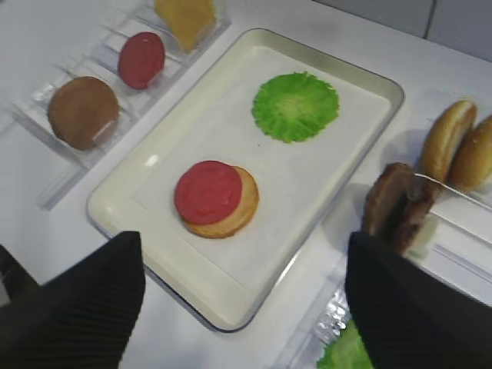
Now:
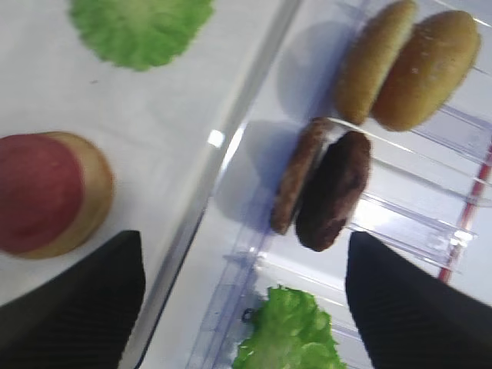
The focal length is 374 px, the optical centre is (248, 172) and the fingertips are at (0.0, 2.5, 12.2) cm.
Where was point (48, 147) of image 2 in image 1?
[227, 169]
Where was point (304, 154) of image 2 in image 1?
[387, 174]
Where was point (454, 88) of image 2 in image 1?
out of view
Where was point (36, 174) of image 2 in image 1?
[217, 183]
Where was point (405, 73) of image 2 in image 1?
[469, 143]
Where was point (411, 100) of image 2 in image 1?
[473, 159]
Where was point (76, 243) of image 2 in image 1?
[228, 231]
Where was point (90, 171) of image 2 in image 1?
[247, 189]
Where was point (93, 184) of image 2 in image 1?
[247, 197]
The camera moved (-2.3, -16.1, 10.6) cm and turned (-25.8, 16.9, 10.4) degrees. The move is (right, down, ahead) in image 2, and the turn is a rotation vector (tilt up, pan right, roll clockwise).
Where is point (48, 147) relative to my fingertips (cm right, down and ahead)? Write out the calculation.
Match in image 1: (227, 169)
Lens distortion: small
Corrected for the turn = (227, 169) rotated by (25.8, -16.9, -10.4) degrees = (82, -3)
Parallax in y = -3 − 147 = -150 px
Pixels from centre = -3 − 172 = -175 px
Depth = (focal length × move down − pixels from centre × move ahead) / parallax = (374 × (-16.1) − (-175) × 10.6) / (-150) = (-6021.4 − (-1855)) / (-150) = -4166.4 / (-150) = 27.8 cm
Right of the camera ≈ -14.7 cm
Down from the camera ≈ -1.9 cm
Offset = (right, down, depth) − fingertips = (-14.7, -1.9, 27.8) − (0.0, 2.5, 12.2) = (-14.7, -4.4, 15.6) cm
Between the fingers? no
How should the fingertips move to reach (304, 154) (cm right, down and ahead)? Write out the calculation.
Match in image 1: (387, 174)
Lens distortion: small
Corrected for the turn = (387, 174) rotated by (25.8, -16.9, -10.4) degrees = (260, -18)
Parallax in y = -18 − 154 = -172 px
Pixels from centre = -18 − 172 = -190 px
Depth = (focal length × move down − pixels from centre × move ahead) / parallax = (374 × (-16.1) − (-190) × 10.6) / (-172) = (-6021.4 − (-2014)) / (-172) = -4007.4 / (-172) = 23.3 cm
Right of the camera = (x − centre x) × depth / focal length = (304 − 248) × 23.3 / 374 = 3.5 cm
Down from the camera = (y − centre y) × depth / focal length = (154 − 172) × 23.3 / 374 = -1.1 cm
Offset = (right, down, depth) − fingertips = (3.5, -1.1, 23.3) − (0.0, 2.5, 12.2) = (3.5, -3.6, 11.1) cm
Between the fingers? no
